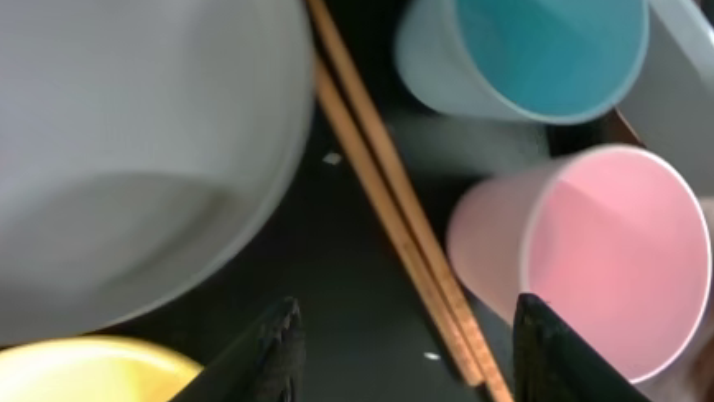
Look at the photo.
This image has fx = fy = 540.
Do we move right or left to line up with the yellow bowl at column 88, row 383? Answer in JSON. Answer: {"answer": "left"}
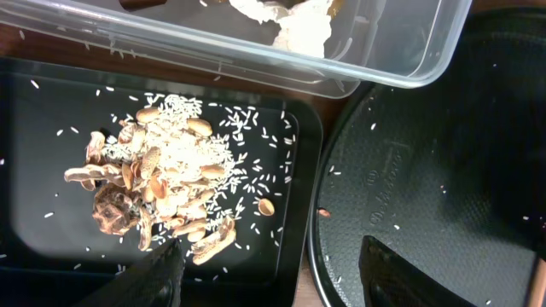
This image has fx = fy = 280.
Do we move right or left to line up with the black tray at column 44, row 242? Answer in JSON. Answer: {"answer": "left"}
